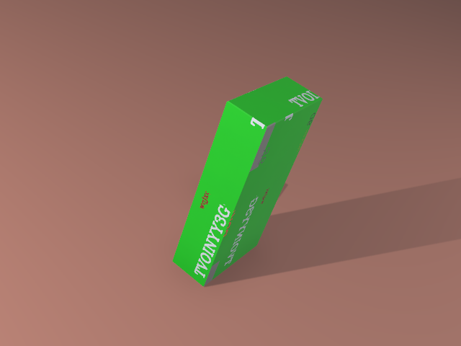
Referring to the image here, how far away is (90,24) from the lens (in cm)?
89.2

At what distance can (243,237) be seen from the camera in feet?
1.832

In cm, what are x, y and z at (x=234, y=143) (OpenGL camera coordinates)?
(0.3, 2.3, -46.7)

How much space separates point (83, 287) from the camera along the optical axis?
0.506 metres

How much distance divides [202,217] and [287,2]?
825 millimetres

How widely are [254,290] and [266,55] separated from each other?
530mm

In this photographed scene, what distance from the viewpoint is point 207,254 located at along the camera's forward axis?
0.528 meters

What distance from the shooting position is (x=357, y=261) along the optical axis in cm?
64.1

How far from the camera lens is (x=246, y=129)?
0.455 metres

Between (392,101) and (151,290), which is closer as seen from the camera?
(151,290)

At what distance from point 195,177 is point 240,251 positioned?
0.422 ft

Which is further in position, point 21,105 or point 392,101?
point 392,101

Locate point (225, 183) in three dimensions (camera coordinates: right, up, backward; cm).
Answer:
(-0.4, -0.9, -48.6)

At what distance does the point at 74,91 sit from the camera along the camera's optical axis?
2.420ft

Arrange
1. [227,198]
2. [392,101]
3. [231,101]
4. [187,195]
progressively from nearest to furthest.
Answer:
[231,101], [227,198], [187,195], [392,101]

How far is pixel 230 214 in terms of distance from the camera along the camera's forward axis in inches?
19.50

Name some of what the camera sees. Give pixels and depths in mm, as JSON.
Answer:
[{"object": "box", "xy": [244, 176], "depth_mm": 472}]

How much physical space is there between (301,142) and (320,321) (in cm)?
16.9
